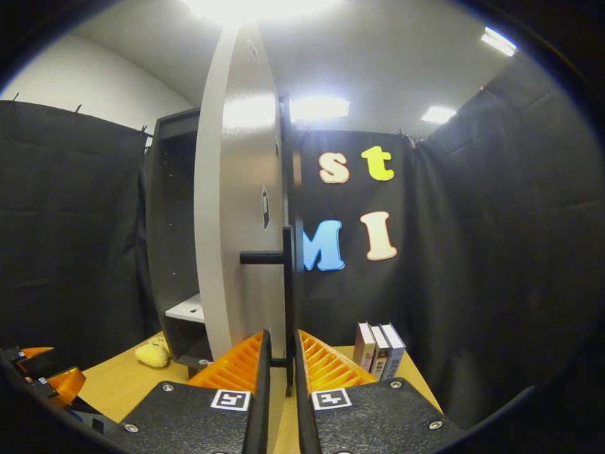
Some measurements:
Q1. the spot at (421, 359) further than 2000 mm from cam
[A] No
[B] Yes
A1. A

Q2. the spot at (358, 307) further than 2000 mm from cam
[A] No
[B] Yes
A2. A

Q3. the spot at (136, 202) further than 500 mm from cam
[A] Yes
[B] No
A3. A

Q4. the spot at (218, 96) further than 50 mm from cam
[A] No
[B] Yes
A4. B

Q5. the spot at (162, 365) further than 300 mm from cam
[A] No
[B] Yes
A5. B

